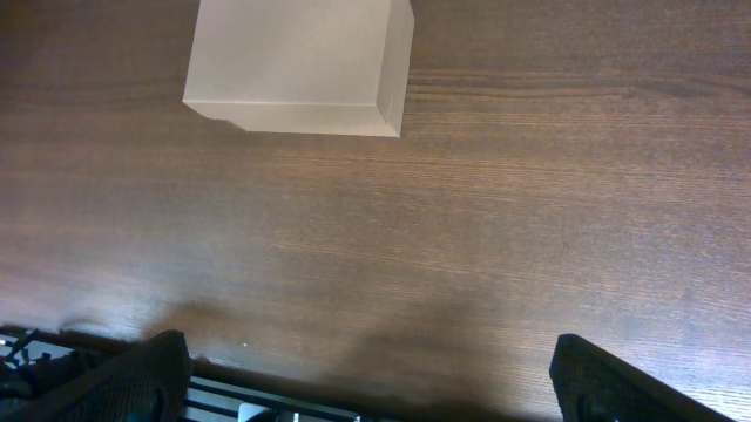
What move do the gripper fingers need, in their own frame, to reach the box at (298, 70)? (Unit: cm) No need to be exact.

7 to the left, 4 up, 28 forward

